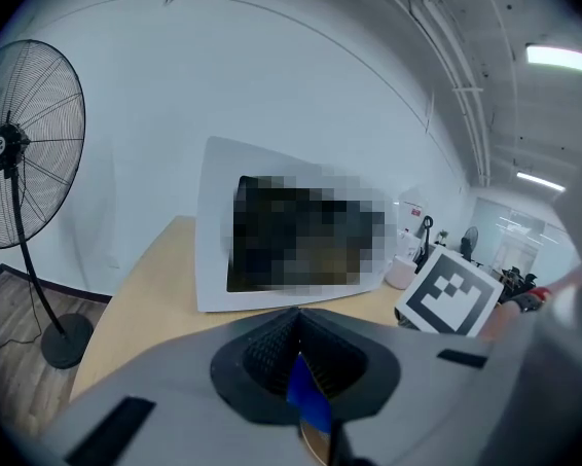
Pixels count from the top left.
1. Along the viewing direction, how far away is the point at x=360, y=237?
[A] 24.0 inches
[B] 11.1 inches
B
2. Which is farther away in this picture, the point at x=315, y=193 or the point at x=371, y=227?
[A] the point at x=371, y=227
[B] the point at x=315, y=193
A
3. Let me know the depth of the point at x=301, y=177.
[A] 4.9 inches
[B] 3.1 inches
[C] 7.6 inches
C
4. I'm wondering how far the point at x=342, y=267 is from the point at x=251, y=211.
[A] 17.0 inches
[B] 4.0 inches
[C] 8.2 inches
[D] 35.2 inches
C
